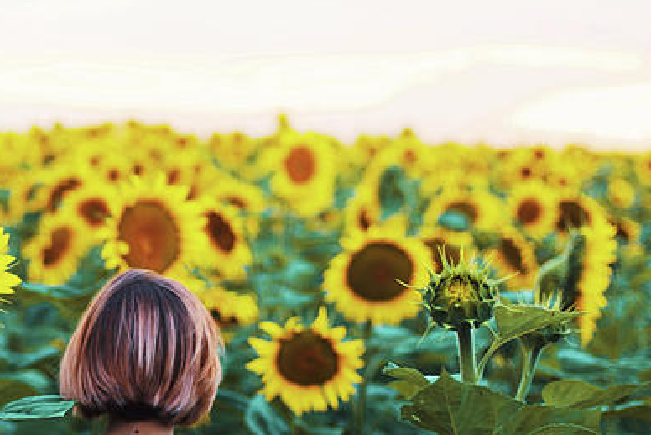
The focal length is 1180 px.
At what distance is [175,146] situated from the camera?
1216 cm

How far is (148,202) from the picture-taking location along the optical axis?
5.59 meters

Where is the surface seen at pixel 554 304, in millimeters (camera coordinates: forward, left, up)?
(3265, -604, -231)

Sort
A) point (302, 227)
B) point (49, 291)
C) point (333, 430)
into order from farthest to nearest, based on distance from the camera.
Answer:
point (302, 227) → point (333, 430) → point (49, 291)

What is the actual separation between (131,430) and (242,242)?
3.16 meters

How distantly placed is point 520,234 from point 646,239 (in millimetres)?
4527

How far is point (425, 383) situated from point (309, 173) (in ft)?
21.8

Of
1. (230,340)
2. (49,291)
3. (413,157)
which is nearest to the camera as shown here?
(49,291)

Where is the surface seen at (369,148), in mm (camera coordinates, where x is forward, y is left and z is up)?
(14987, -544, 868)

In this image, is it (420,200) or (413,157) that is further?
(413,157)

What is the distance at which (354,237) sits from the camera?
5.92 metres

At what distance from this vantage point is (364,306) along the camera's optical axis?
5932 mm

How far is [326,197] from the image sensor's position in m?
9.32

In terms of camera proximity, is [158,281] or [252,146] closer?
[158,281]

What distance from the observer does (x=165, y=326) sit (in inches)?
120

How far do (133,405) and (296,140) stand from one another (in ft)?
20.7

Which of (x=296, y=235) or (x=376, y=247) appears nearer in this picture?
(x=376, y=247)

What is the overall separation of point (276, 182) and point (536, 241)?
2.10 metres

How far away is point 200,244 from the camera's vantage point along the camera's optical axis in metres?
5.58

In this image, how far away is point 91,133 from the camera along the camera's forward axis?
1286 cm

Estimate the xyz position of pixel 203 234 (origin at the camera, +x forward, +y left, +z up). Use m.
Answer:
(5.61, 0.58, -0.08)

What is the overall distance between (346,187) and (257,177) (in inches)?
65.1

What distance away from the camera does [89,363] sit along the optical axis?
3024 mm
